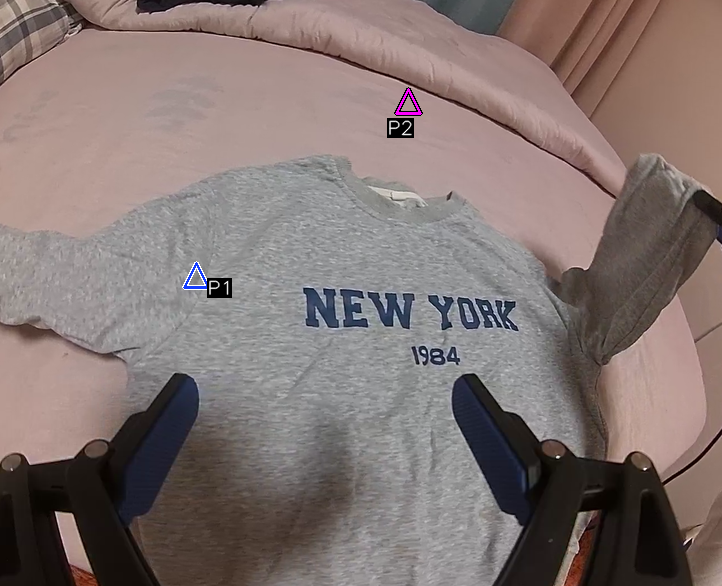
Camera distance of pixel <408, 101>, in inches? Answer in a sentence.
Relative to the camera, pixel <408, 101> sits at a depth of 20.8 inches.

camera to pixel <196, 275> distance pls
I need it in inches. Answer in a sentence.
The distance from the camera to pixel <196, 275> comes out to 9.0 inches.

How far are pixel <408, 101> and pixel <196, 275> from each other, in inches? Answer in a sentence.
Taking depth into account, pixel <408, 101> and pixel <196, 275> are 19.0 inches apart.

